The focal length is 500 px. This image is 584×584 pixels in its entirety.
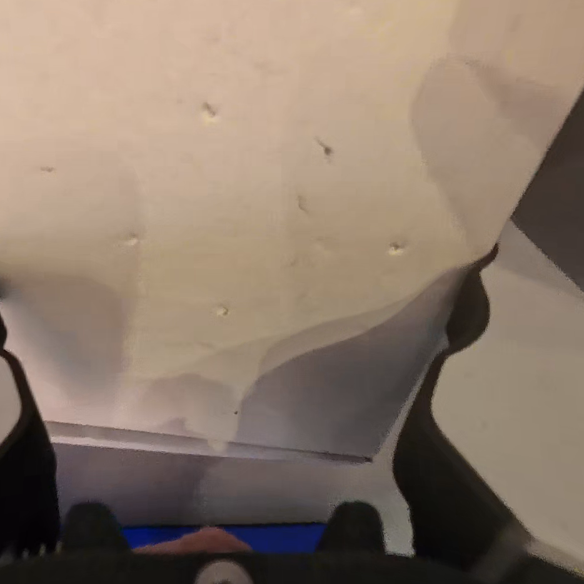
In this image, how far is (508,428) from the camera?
2.98 inches

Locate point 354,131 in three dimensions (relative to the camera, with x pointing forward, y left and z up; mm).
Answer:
(85, -10, 28)

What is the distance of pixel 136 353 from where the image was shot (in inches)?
4.65

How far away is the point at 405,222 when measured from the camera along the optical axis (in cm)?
9.9

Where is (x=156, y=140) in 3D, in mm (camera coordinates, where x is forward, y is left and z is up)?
(83, 24, 27)

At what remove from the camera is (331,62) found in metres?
0.076

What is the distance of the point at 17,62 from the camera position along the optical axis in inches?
2.79

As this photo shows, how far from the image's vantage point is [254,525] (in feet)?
1.066

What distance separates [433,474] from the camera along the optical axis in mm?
73

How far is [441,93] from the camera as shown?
0.269 feet

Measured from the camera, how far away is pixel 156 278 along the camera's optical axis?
0.103 metres
